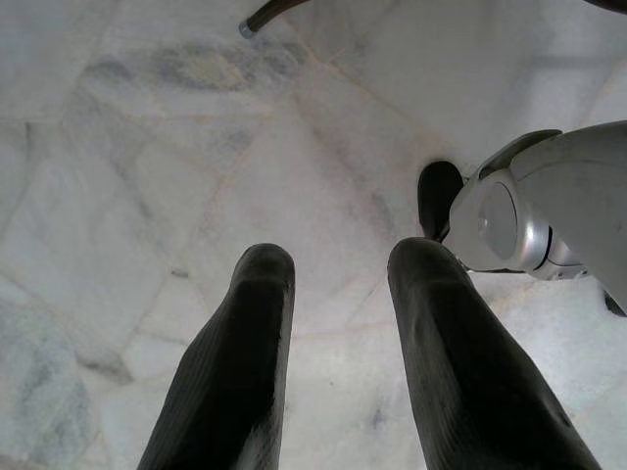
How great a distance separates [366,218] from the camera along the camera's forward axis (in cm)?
63.1

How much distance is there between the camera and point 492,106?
0.606 m

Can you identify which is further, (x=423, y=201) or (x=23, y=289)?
(x=23, y=289)

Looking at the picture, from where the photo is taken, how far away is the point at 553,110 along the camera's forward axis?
59.8 cm

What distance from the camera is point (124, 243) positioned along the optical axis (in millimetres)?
686

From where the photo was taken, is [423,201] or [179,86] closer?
[423,201]

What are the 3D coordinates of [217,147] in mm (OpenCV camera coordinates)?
(-164, -142, 656)

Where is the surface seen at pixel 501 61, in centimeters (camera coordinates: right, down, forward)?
(28.0, -26.1, 60.0)

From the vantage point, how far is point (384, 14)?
0.611 metres

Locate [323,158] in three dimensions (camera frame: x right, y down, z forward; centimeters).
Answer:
(1.2, -12.1, 64.1)

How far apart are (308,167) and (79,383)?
0.575 m

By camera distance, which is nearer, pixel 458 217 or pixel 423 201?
pixel 458 217

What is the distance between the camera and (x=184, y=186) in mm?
661

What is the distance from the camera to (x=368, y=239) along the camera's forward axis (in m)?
0.632

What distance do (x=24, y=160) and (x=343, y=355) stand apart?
25.78 inches

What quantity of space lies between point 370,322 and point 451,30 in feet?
1.544

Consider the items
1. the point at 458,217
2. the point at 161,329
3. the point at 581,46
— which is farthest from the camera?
the point at 161,329

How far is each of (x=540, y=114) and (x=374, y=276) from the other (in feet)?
1.159

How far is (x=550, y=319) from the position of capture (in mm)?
620

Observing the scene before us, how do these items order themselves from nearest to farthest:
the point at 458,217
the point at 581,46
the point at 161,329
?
the point at 458,217 < the point at 581,46 < the point at 161,329

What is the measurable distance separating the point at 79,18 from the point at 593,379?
1033mm

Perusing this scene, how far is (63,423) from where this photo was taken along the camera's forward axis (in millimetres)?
741

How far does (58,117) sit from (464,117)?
27.06 inches
